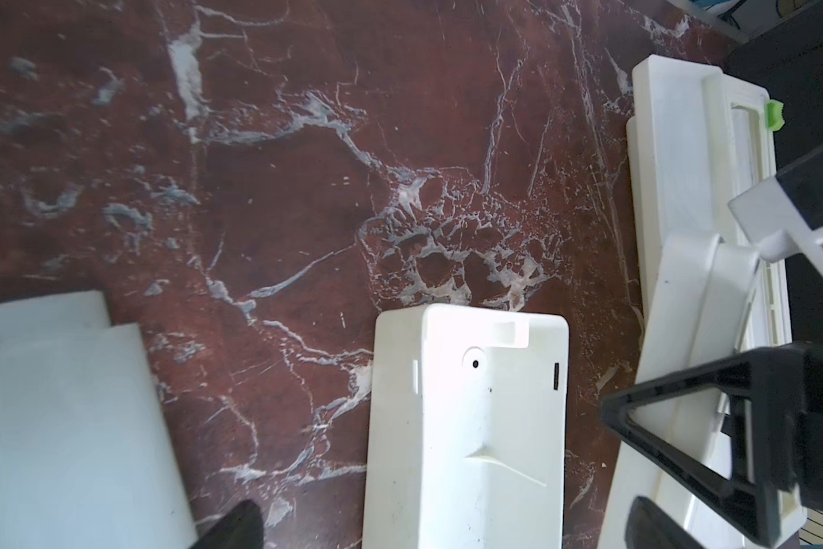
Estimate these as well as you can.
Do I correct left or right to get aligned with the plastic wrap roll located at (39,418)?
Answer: left
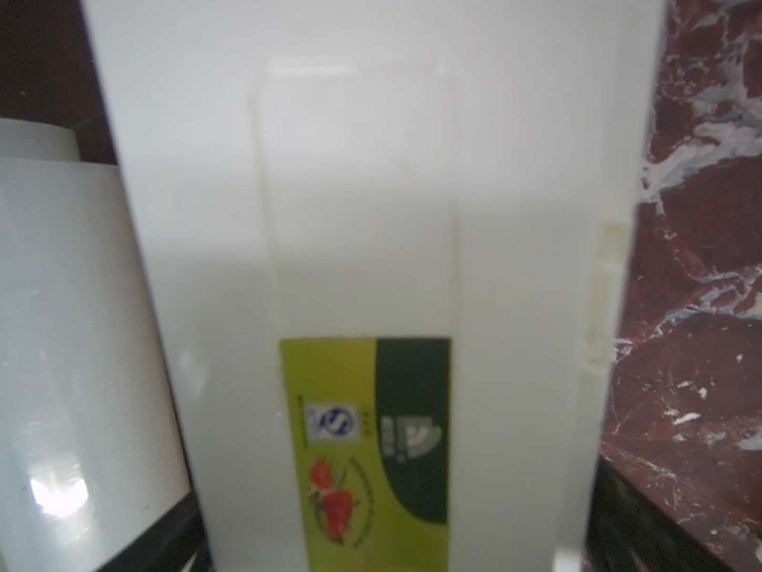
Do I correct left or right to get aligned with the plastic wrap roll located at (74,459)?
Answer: left
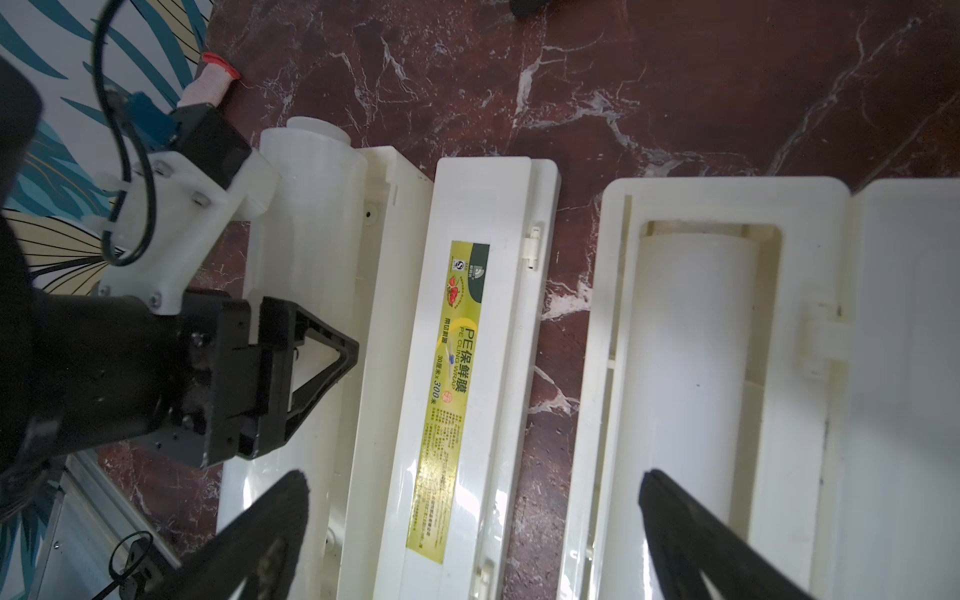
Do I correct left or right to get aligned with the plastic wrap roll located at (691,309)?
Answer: right
